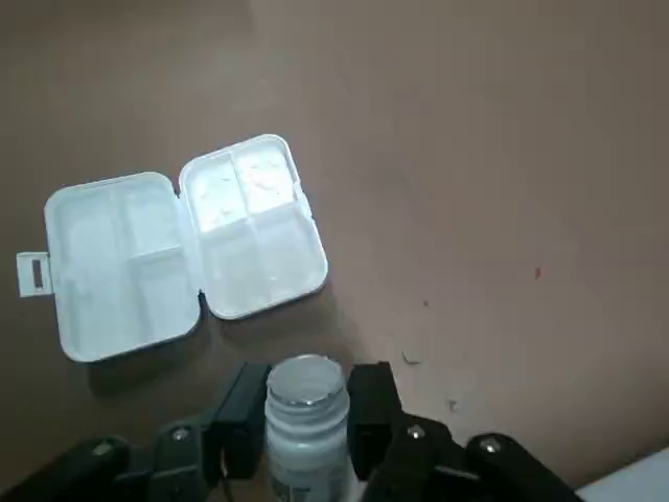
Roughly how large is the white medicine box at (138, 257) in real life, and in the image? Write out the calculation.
Actual size ≈ 16.4 cm
Edge pixels: (20, 292), (310, 207)
Size in the image = √((310 − 20)² + (292 − 207)²) = 302 px
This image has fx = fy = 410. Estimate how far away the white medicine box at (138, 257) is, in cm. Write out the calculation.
Depth = focal length × actual size / size in the image = 410 × 16.4 / 302 = 22.3 cm
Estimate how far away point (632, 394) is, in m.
0.24
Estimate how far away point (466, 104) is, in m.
0.30
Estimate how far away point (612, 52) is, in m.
0.32
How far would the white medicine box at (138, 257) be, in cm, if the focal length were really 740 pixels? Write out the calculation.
Depth = focal length × actual size / size in the image = 740 × 16.4 / 302 = 40.2 cm
